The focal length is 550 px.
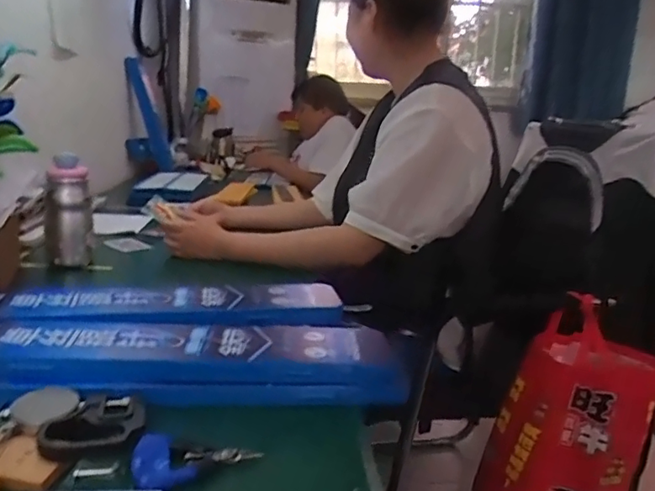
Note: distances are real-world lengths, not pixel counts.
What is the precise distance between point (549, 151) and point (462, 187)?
455 mm

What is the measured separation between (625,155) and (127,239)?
1024 mm

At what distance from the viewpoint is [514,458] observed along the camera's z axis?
3.346 feet

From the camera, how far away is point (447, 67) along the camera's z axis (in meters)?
0.984

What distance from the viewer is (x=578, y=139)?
1233 millimetres

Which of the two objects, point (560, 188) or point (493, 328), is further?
point (560, 188)

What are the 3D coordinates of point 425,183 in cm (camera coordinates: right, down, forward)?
(17.3, -11.0, 98.3)

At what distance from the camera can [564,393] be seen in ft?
3.250

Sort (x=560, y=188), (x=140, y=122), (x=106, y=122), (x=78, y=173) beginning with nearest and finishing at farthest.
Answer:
(x=78, y=173)
(x=560, y=188)
(x=106, y=122)
(x=140, y=122)

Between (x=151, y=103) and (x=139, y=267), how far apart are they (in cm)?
162.9

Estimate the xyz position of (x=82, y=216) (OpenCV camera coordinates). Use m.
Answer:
(-0.424, -0.050, 0.933)

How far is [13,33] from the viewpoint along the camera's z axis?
173.7 cm

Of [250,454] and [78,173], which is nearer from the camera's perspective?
[250,454]

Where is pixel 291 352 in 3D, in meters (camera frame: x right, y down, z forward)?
(-0.037, 0.108, 0.555)

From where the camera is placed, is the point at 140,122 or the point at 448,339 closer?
the point at 448,339

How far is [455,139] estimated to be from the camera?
0.994m

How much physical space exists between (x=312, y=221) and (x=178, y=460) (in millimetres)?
996

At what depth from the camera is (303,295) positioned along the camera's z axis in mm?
711

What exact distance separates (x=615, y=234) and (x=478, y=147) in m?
0.426

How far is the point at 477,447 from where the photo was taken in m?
1.677

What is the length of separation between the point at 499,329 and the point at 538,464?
0.248 m

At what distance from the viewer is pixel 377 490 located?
431mm

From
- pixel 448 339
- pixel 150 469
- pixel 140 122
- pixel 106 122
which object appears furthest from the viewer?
pixel 140 122
